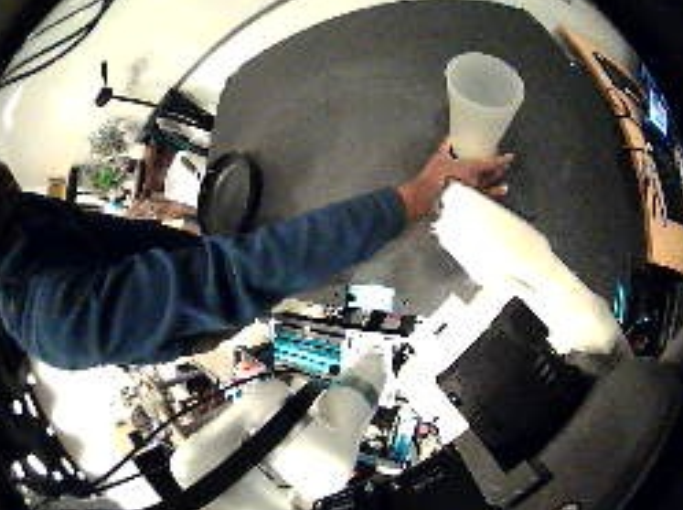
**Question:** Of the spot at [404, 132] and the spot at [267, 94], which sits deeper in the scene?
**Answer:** The spot at [267, 94] is more distant.

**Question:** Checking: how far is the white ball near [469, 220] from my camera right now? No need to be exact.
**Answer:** I can't see the white ball here.

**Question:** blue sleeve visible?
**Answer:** yes

